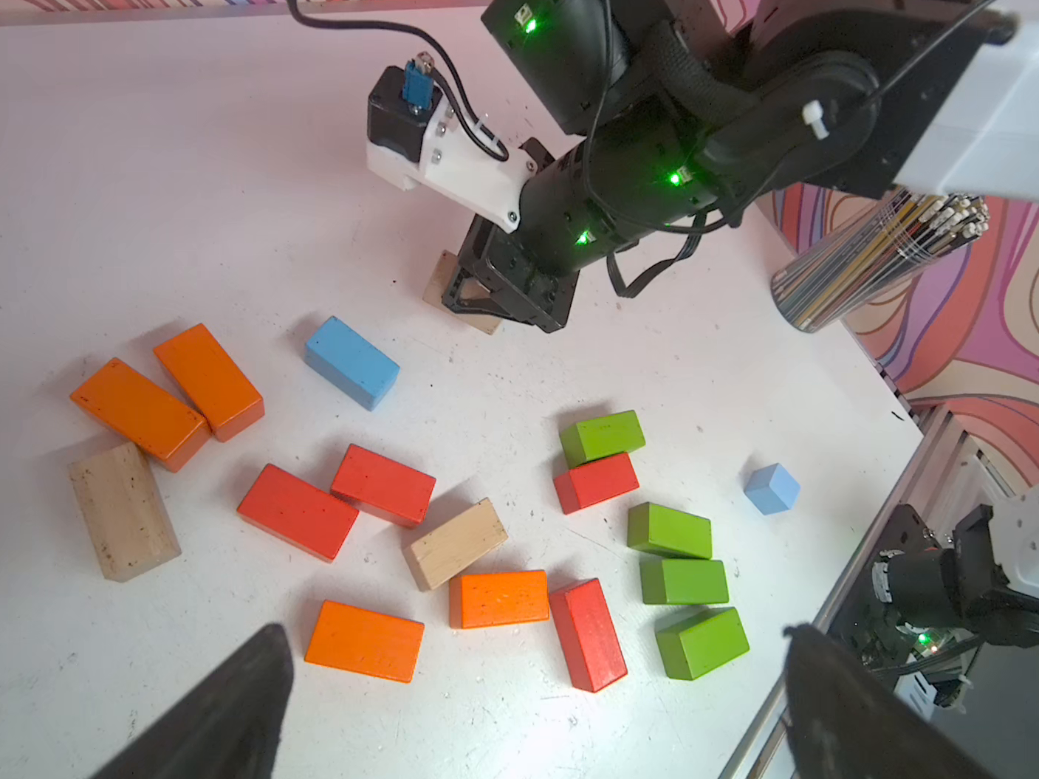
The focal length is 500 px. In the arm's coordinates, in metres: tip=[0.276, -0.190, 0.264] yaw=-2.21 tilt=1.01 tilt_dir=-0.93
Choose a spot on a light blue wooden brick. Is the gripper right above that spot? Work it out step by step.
Light blue wooden brick: pixel (353, 365)
Going straight down, the gripper lands at: (368, 649)
Gap right in the image ≈ -0.033 m
Gap up in the image ≈ 0.161 m
Image right, in the arm's axes = (cos(yaw), sin(yaw)) = (cos(-2.21), sin(-2.21)) = (-0.597, -0.803)
Image up, in the arm's axes = (-sin(yaw), cos(yaw)) = (0.803, -0.597)
Move = gap right × image right + gap up × image up = -0.033 × (-0.597, -0.803) + 0.161 × (0.803, -0.597) = (0.149, -0.070) m
Target = tip + move = (0.276, -0.190) + (0.149, -0.070) = (0.425, -0.260) m
Distance to move = √(0.149² + (-0.070)²) = 0.165 m
Lined up (within 0.02 m)? 0.165 ≥ 0.02, so no
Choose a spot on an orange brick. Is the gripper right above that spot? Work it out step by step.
Orange brick: pixel (190, 355)
Going straight down, the gripper lands at: (368, 649)
Gap right in the image ≈ -0.124 m
Gap up in the image ≈ 0.147 m
Image right, in the arm's axes = (cos(yaw), sin(yaw)) = (cos(-2.21), sin(-2.21)) = (-0.597, -0.803)
Image up, in the arm's axes = (-sin(yaw), cos(yaw)) = (0.803, -0.597)
Move = gap right × image right + gap up × image up = -0.124 × (-0.597, -0.803) + 0.147 × (0.803, -0.597) = (0.192, 0.012) m
Target = tip + move = (0.276, -0.190) + (0.192, 0.012) = (0.468, -0.178) m
Distance to move = √(0.192² + 0.012²) = 0.192 m
Lined up (within 0.02 m)? 0.192 ≥ 0.02, so no
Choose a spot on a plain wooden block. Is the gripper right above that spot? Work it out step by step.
Plain wooden block: pixel (111, 478)
Going straight down, the gripper lands at: (368, 649)
Gap right in the image ≈ -0.140 m
Gap up in the image ≈ 0.074 m
Image right, in the arm's axes = (cos(yaw), sin(yaw)) = (cos(-2.21), sin(-2.21)) = (-0.597, -0.803)
Image up, in the arm's axes = (-sin(yaw), cos(yaw)) = (0.803, -0.597)
Move = gap right × image right + gap up × image up = -0.140 × (-0.597, -0.803) + 0.074 × (0.803, -0.597) = (0.143, 0.068) m
Target = tip + move = (0.276, -0.190) + (0.143, 0.068) = (0.419, -0.122) m
Distance to move = √(0.143² + 0.068²) = 0.158 m
Lined up (within 0.02 m)? 0.158 ≥ 0.02, so no
